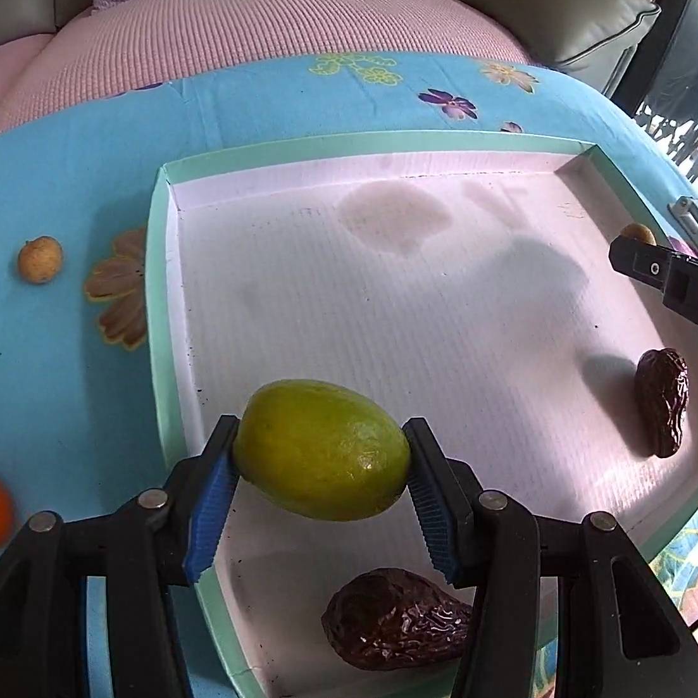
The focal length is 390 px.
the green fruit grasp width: 47 mm
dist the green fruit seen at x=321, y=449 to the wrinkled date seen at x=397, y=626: 58 mm
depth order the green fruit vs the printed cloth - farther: the printed cloth
